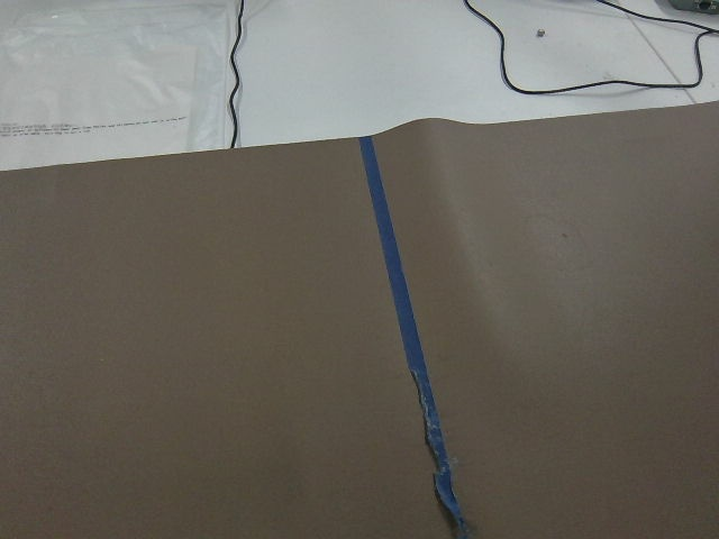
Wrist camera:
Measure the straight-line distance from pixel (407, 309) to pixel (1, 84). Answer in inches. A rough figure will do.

23 inches

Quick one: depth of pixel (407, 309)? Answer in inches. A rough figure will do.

13 inches

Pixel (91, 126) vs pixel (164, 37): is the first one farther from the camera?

No

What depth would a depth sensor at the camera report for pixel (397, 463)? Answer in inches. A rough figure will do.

11 inches

